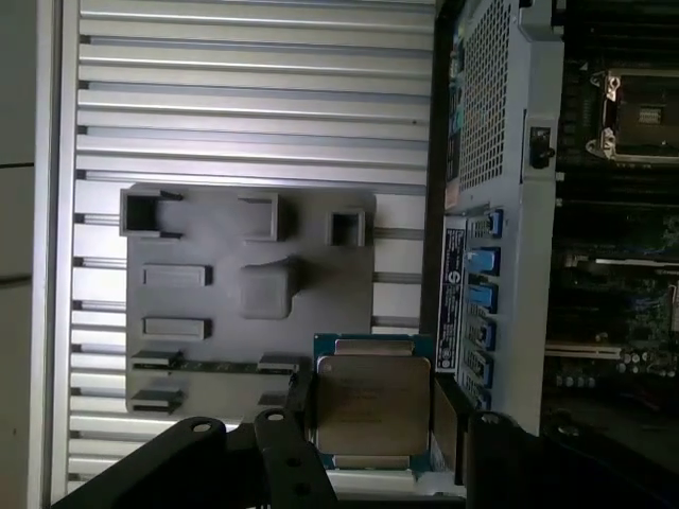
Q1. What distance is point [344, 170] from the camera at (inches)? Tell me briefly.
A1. The distance between the lens and point [344, 170] is 15 inches.

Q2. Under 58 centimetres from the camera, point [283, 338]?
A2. yes

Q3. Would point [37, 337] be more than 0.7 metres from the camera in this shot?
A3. no

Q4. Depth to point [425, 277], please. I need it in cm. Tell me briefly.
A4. The z-distance from the camera to point [425, 277] is 36 centimetres.

